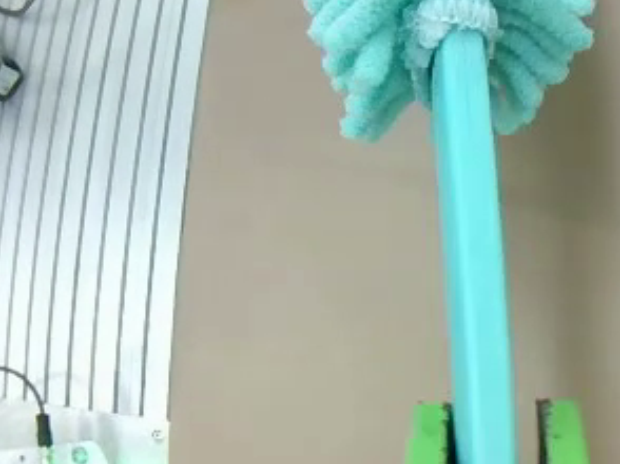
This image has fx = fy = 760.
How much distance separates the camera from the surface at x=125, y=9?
74.2 cm.

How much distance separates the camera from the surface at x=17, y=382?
70.8 cm.

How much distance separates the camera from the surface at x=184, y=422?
46.0 cm.

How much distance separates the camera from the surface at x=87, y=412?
65.7 cm.

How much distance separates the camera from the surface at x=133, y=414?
64.0 cm.

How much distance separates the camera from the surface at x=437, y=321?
40.2 cm.

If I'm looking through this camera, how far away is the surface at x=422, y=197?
42.0 cm.

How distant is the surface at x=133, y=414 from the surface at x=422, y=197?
35.6 cm.

